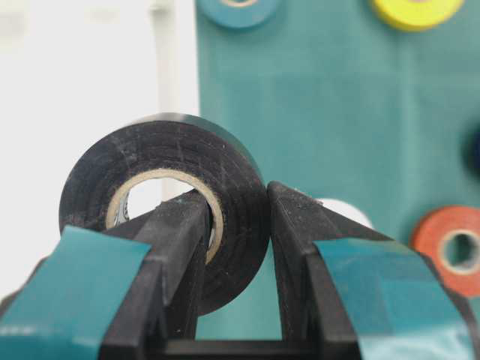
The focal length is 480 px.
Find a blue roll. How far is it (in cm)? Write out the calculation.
Location: (235, 14)
Edges: (205, 14), (272, 14)
Size in the image = 272 − 205 = 67 px
Physical size ≈ 5.7 cm
Distance from the camera = focal length × physical size ÷ size in the image = 480 × 5.7 ÷ 67 = 40.8 cm
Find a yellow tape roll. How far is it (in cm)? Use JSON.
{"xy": [409, 15], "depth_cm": 39.4}
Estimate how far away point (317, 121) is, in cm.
41.8
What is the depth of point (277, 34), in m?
0.418
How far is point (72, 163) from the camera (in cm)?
42.6
